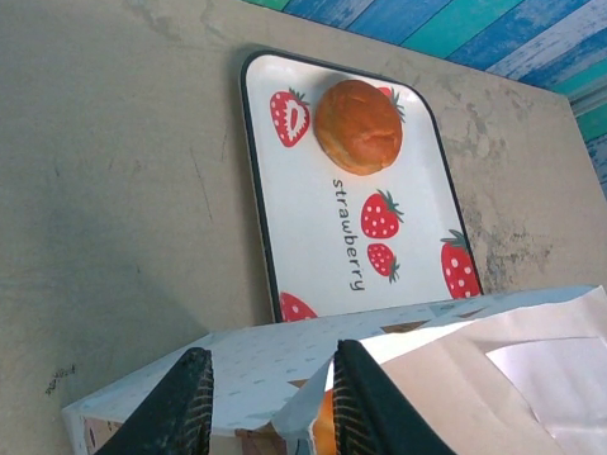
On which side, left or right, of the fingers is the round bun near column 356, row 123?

To line up with the round bun near column 356, row 123, the gripper must shift right.

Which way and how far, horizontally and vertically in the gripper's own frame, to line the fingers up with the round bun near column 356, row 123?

In the gripper's frame, pointing the fingers straight at the round bun near column 356, row 123 calls for a shift of 78 mm to the right and 75 mm down.

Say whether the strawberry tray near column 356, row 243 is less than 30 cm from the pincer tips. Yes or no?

No.

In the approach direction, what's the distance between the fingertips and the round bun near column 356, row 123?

In the pointing direction, the distance still to close between the jaws and the round bun near column 356, row 123 is 370 mm.

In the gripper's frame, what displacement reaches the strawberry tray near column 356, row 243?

The TCP reaches the strawberry tray near column 356, row 243 after a tool-frame translation of 80 mm to the right, 179 mm down and 327 mm forward.

